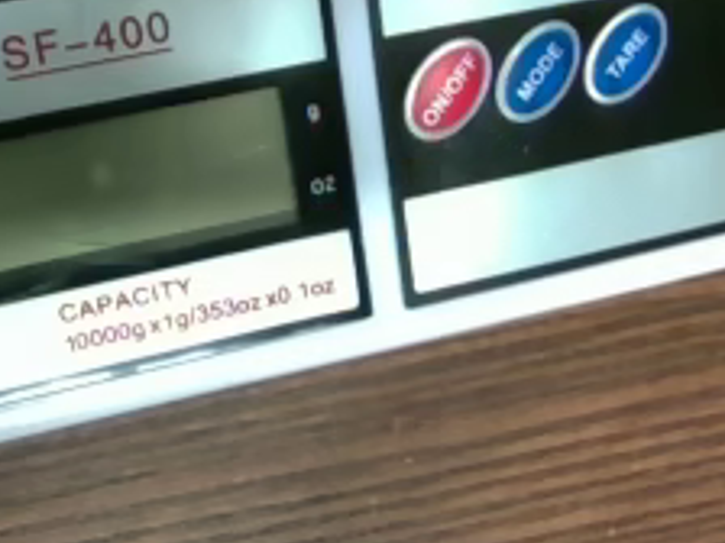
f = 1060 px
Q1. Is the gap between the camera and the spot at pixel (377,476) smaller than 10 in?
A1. Yes

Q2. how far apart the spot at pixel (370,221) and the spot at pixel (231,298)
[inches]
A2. 0.9

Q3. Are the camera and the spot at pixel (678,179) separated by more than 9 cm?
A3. Yes

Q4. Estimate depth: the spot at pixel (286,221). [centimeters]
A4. 15.3

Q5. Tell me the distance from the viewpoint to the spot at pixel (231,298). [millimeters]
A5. 153

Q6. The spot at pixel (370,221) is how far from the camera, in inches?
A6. 6.2

